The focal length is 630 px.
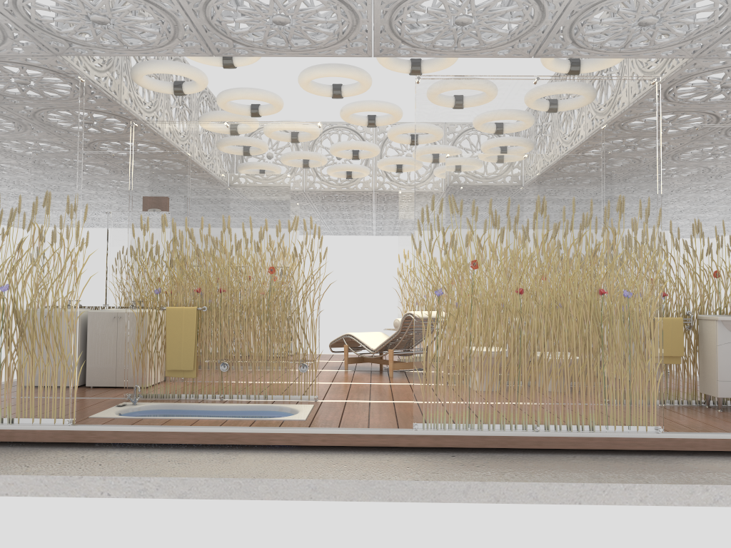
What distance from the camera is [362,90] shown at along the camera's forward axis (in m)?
6.22

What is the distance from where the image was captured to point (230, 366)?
19.2ft

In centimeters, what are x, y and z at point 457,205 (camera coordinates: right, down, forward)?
(67, -50, 464)

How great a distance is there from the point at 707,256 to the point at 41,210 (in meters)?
5.68

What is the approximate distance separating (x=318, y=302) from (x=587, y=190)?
2555 millimetres

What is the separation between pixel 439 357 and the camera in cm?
459

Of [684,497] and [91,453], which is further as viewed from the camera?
[91,453]

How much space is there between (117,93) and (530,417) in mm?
4721

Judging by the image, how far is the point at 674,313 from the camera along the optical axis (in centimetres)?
582

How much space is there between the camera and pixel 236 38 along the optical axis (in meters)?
4.51

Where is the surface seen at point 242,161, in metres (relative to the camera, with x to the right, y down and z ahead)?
(-1.16, -1.05, 5.94)

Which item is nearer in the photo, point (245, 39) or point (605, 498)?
point (605, 498)

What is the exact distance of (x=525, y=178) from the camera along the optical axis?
464cm

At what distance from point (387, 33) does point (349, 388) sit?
374 centimetres

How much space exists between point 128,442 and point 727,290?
5313mm

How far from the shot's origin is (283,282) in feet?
19.3

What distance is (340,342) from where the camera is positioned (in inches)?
345

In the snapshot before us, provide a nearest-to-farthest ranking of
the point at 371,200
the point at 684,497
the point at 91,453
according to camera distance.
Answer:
1. the point at 684,497
2. the point at 91,453
3. the point at 371,200

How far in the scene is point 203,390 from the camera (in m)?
5.86

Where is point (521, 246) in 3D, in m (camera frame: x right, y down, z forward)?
(1.14, -0.20, 4.62)

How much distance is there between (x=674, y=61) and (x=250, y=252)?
13.0ft

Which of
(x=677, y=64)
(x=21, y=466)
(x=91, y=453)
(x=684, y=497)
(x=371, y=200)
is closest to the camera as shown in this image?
(x=684, y=497)

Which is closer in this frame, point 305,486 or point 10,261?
point 305,486
